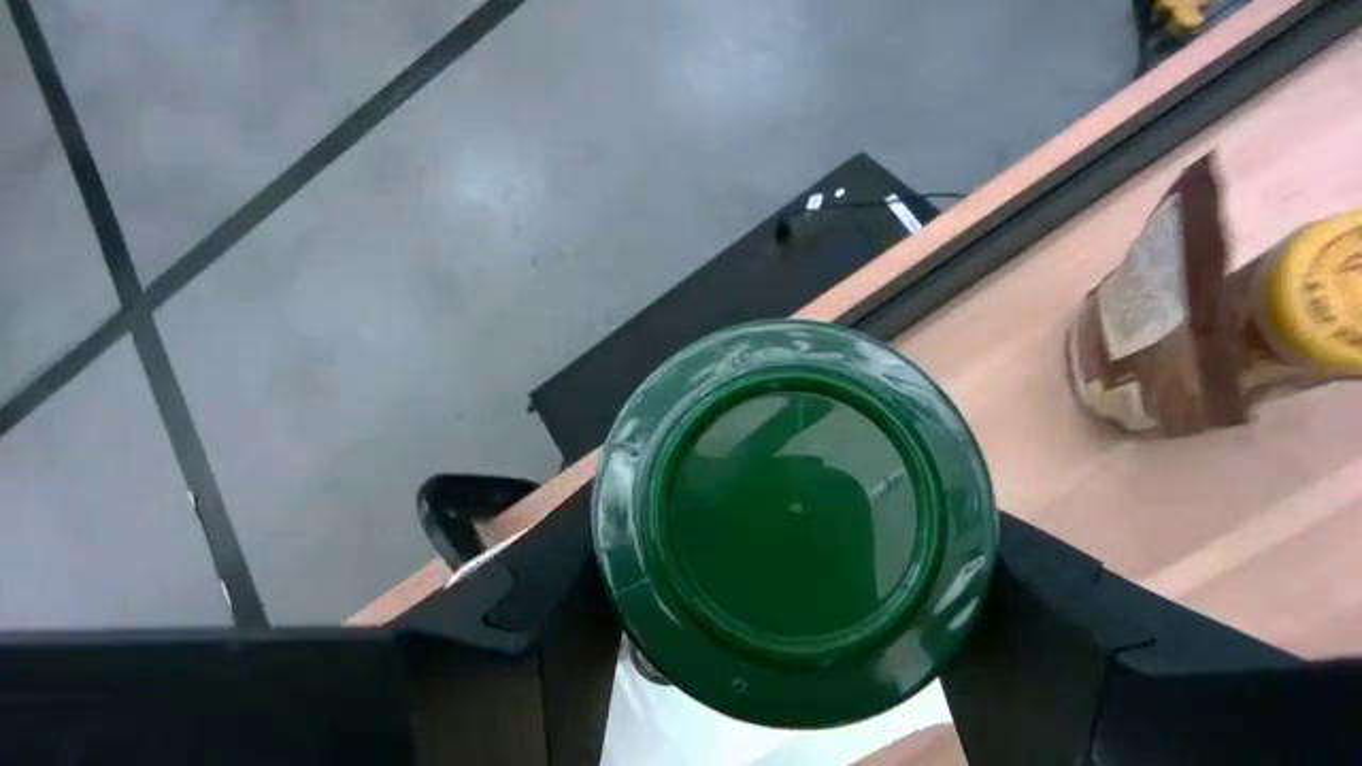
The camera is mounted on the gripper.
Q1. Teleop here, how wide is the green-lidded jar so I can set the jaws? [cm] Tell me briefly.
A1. roughly 4.2 centimeters

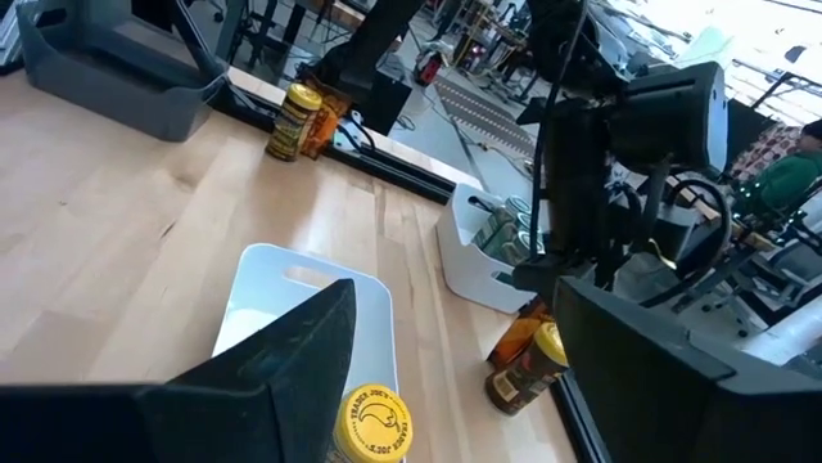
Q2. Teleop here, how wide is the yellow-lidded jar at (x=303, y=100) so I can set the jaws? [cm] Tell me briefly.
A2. roughly 4.6 centimeters

